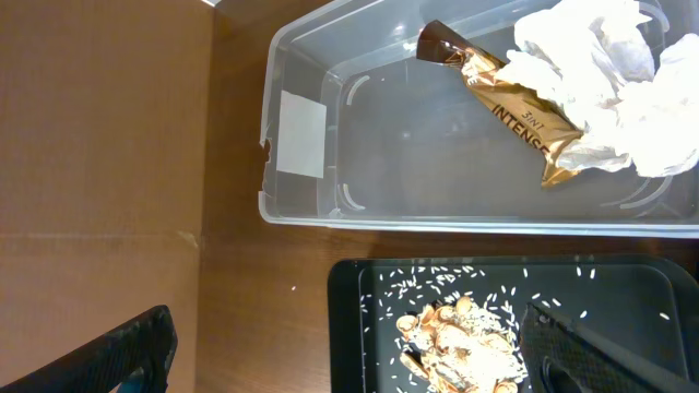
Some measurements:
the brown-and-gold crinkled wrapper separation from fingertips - 0.23 meters
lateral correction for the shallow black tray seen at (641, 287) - right
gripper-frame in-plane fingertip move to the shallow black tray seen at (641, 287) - right by 0.19 meters and down by 0.08 meters
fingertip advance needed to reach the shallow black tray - 0.11 meters
